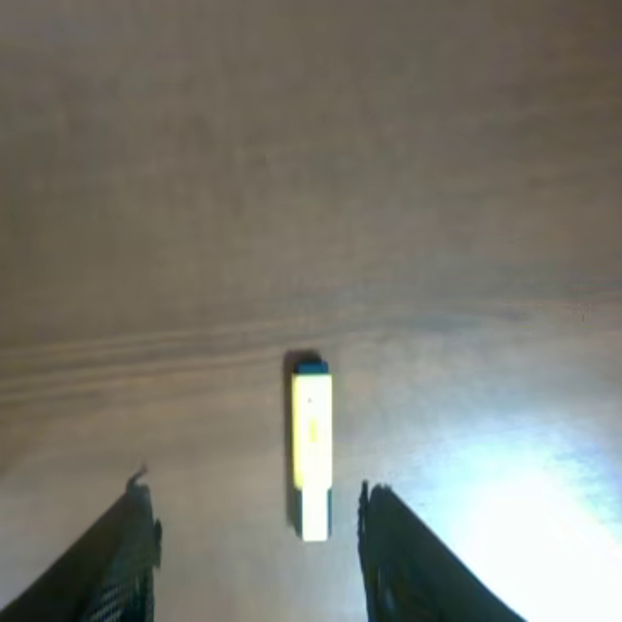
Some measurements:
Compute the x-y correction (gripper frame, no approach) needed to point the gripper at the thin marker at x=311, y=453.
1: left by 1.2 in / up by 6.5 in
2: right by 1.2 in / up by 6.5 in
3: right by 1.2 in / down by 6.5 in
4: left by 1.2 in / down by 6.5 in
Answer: 3
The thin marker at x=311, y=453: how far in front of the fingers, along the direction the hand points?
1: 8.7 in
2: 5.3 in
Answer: 1
